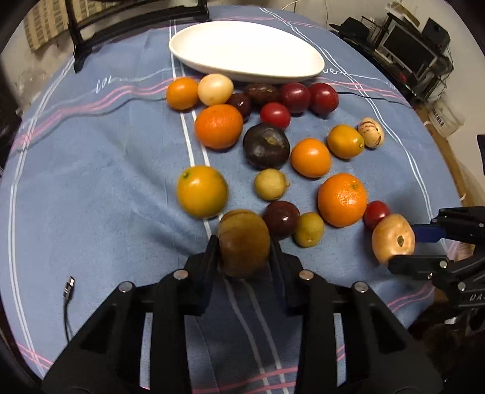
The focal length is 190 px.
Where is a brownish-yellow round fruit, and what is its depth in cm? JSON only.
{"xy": [244, 242], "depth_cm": 10.6}
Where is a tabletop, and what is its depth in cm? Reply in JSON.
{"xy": [91, 182], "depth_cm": 14.1}
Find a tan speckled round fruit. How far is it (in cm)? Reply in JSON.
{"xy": [393, 238], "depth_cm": 11.3}
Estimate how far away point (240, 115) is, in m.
0.170
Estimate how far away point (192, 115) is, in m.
0.195
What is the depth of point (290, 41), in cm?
28.4
